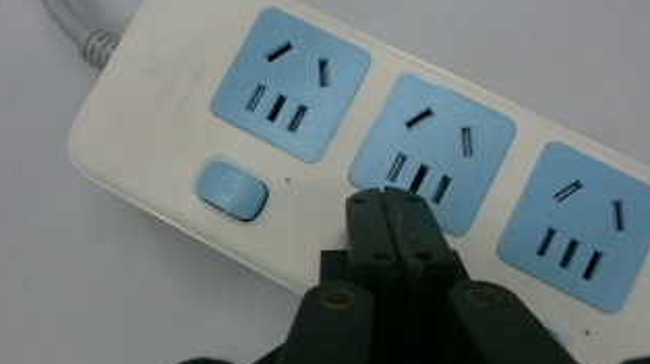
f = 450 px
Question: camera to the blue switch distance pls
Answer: It's 11.8 centimeters away.

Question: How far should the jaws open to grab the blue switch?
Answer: It's about 1.1 centimeters across.

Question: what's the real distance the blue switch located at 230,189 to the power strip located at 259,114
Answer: Approximately 2.1 centimeters.

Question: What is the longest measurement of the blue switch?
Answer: I'd say 1.8 centimeters.

